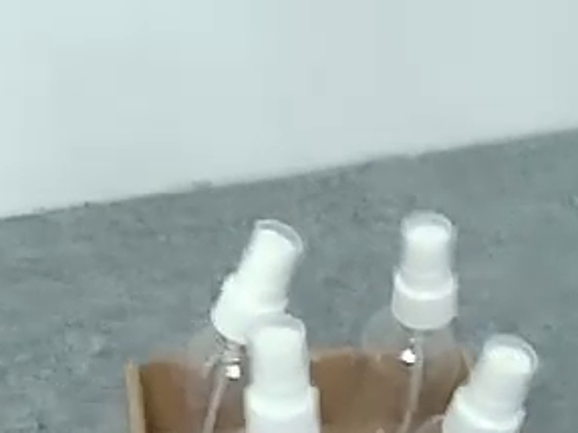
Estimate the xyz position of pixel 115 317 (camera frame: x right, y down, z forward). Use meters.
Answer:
(-0.088, 0.051, 0.456)

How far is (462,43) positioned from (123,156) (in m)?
0.212

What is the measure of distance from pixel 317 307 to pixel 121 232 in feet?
0.402

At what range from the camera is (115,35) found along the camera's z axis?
0.499 metres

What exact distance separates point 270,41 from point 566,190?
7.27 inches

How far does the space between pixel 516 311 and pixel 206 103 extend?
216 mm

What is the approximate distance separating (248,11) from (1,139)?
155 mm

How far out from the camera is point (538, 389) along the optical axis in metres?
0.406

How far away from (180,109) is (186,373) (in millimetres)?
194

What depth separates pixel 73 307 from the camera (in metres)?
0.462

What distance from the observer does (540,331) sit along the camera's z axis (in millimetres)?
432

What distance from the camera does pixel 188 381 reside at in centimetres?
39.2

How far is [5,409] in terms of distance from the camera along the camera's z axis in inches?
16.19

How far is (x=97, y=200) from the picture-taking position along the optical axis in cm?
55.3

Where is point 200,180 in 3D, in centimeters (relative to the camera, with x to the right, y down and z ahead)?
(-5.4, -2.2, 56.4)

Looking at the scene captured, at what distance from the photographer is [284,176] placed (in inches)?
21.53

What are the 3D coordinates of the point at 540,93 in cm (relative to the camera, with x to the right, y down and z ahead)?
(15.7, -7.5, 58.3)

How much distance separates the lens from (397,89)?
566mm
